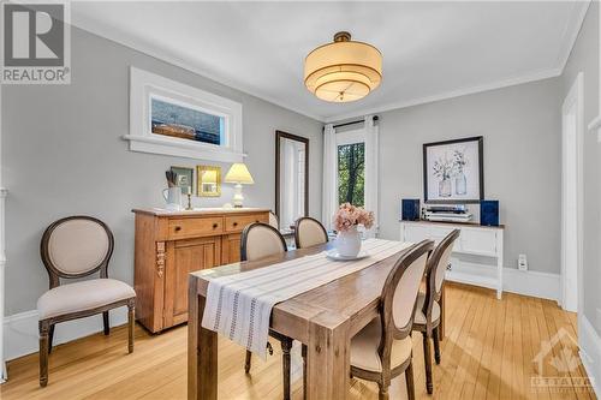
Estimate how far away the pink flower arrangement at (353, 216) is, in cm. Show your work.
Edge pixels: (334, 217), (374, 217)
True span ≈ 25.5 cm
Span in pixels = 374 − 334 = 40 px
Focal length ≈ 280 px
Depth = focal length × true span ÷ span in pixels = 280 × 25.5 ÷ 40 = 178.5 cm
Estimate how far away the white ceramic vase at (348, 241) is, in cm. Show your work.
Edge pixels: (352, 225), (352, 257)
True span ≈ 21.3 cm
Span in pixels = 257 − 225 = 32 px
Depth = focal length × true span ÷ span in pixels = 280 × 21.3 ÷ 32 = 186.4 cm
